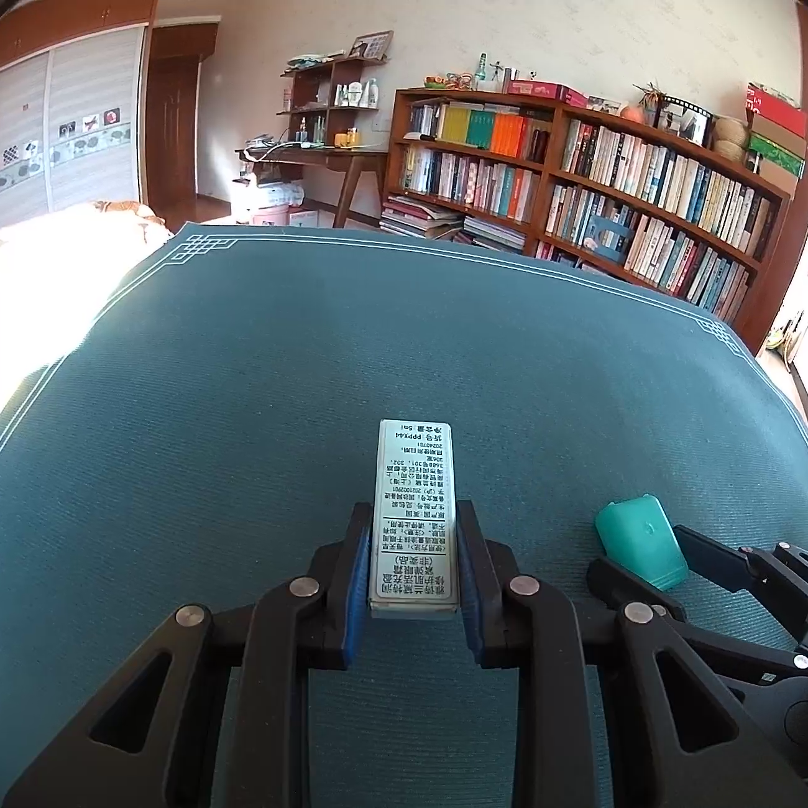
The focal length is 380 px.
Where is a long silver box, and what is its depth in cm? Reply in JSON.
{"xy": [414, 516], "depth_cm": 10.7}
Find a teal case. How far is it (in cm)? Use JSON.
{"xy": [642, 550], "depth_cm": 13.9}
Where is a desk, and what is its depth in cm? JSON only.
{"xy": [316, 156], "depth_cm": 141.3}
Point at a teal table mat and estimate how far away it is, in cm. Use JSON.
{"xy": [291, 386], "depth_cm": 20.9}
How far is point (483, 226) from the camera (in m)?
1.373
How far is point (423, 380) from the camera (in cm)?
22.6
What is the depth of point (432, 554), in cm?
10.0
